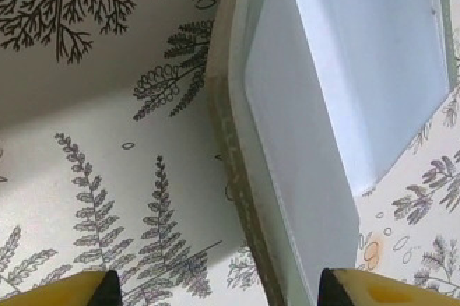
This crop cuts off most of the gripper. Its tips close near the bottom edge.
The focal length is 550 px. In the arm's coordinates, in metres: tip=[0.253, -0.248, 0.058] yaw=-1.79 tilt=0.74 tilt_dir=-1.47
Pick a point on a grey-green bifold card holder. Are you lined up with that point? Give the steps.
Grey-green bifold card holder: at (332, 69)
Going straight down, the gripper lands at: (93, 210)
Error right in the image: about 0.073 m
Error up in the image: about 0.025 m
Image right, in the arm's axes = (cos(yaw), sin(yaw)) = (cos(-1.79), sin(-1.79)) = (-0.217, -0.976)
Image up, in the arm's axes = (-sin(yaw), cos(yaw)) = (0.976, -0.217)
Move = error right * image right + error up * image up = 0.073 * (-0.217, -0.976) + 0.025 * (0.976, -0.217) = (0.009, -0.077) m
New position = tip + move = (0.253, -0.248) + (0.009, -0.077) = (0.262, -0.325) m
Length of the move = sqrt(0.009^2 + (-0.077)^2) = 0.078 m
Lined up (within 0.02 m)? 0.078 >= 0.02, so no
